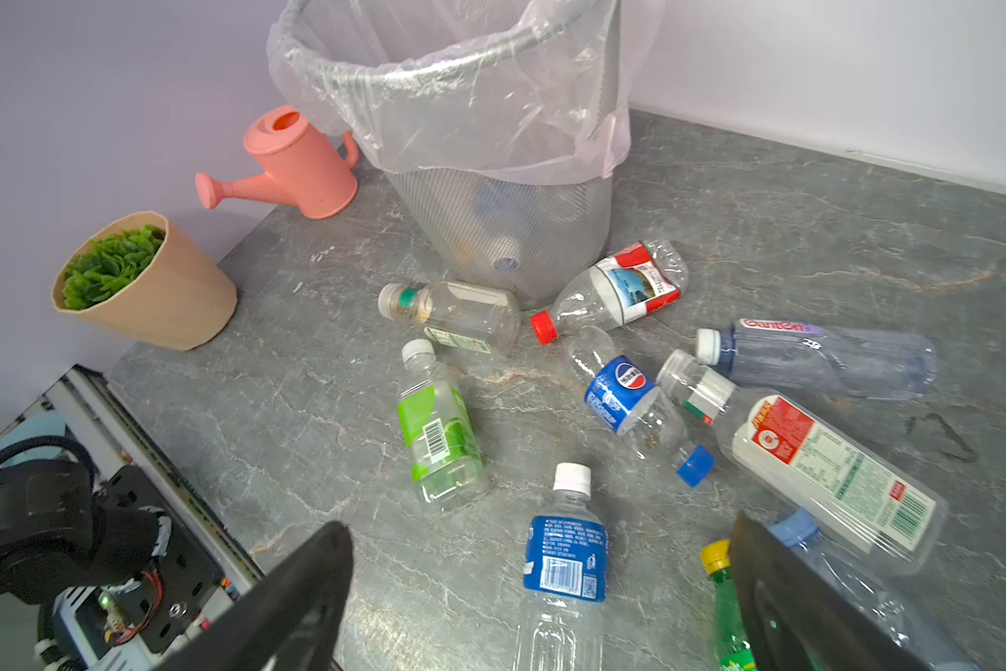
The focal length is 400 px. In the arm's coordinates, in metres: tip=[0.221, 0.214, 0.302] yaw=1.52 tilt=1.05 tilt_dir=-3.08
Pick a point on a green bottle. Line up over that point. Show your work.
Green bottle: pixel (735, 658)
Going straight down, the gripper lands at: (595, 577)
Offset right in the picture: about 0.085 m
Offset up in the picture: about -0.042 m
Picture right, in the arm's axes = (cos(yaw), sin(yaw)) = (cos(1.52), sin(1.52)) = (0.051, 0.999)
Picture up, in the arm's axes = (-sin(yaw), cos(yaw)) = (-0.999, 0.051)
Move = offset right * picture right + offset up * picture up = 0.085 * (0.051, 0.999) + (-0.042) * (-0.999, 0.051) = (0.046, 0.083) m
New position = tip + move = (0.221, 0.214) + (0.046, 0.083) = (0.267, 0.297) m
Distance to move = sqrt(0.046^2 + 0.083^2) = 0.095 m
Lined up to begin with (within 0.02 m)? 0.095 >= 0.02, so no
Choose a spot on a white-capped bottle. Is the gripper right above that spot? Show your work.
White-capped bottle: pixel (871, 505)
Going straight down, the gripper lands at: (595, 577)
Offset right in the picture: about 0.190 m
Offset up in the picture: about 0.038 m
Picture right, in the arm's axes = (cos(yaw), sin(yaw)) = (cos(1.52), sin(1.52)) = (0.051, 0.999)
Picture up, in the arm's axes = (-sin(yaw), cos(yaw)) = (-0.999, 0.051)
Move = offset right * picture right + offset up * picture up = 0.190 * (0.051, 0.999) + 0.038 * (-0.999, 0.051) = (-0.028, 0.192) m
New position = tip + move = (0.221, 0.214) + (-0.028, 0.192) = (0.193, 0.406) m
Distance to move = sqrt((-0.028)^2 + 0.192^2) = 0.194 m
Lined up (within 0.02 m)? 0.194 >= 0.02, so no
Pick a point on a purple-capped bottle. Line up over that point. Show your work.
Purple-capped bottle: pixel (835, 361)
Going straight down, the gripper lands at: (595, 577)
Offset right in the picture: about 0.211 m
Offset up in the picture: about 0.143 m
Picture right, in the arm's axes = (cos(yaw), sin(yaw)) = (cos(1.52), sin(1.52)) = (0.051, 0.999)
Picture up, in the arm's axes = (-sin(yaw), cos(yaw)) = (-0.999, 0.051)
Move = offset right * picture right + offset up * picture up = 0.211 * (0.051, 0.999) + 0.143 * (-0.999, 0.051) = (-0.132, 0.218) m
New position = tip + move = (0.221, 0.214) + (-0.132, 0.218) = (0.089, 0.432) m
Distance to move = sqrt((-0.132)^2 + 0.218^2) = 0.255 m
Lined up to begin with (within 0.02 m)? 0.255 >= 0.02, so no
